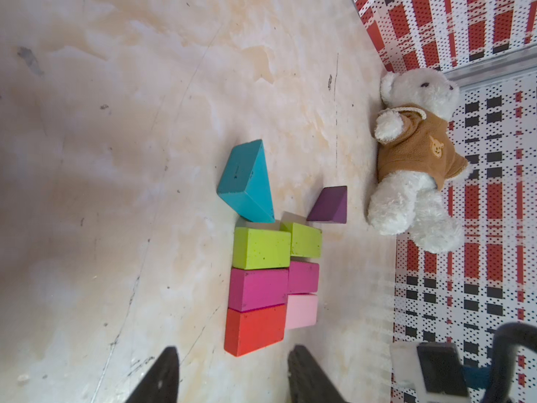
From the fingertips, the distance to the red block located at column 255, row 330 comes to 10.4 cm.
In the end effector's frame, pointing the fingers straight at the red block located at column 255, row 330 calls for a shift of 1.8 cm to the right and 7.1 cm down.
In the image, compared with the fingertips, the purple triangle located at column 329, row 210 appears higher.
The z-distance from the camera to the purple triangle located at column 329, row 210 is 27.4 cm.
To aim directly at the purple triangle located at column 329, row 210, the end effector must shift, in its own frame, down.
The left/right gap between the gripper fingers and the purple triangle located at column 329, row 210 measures 10.6 cm to the right.
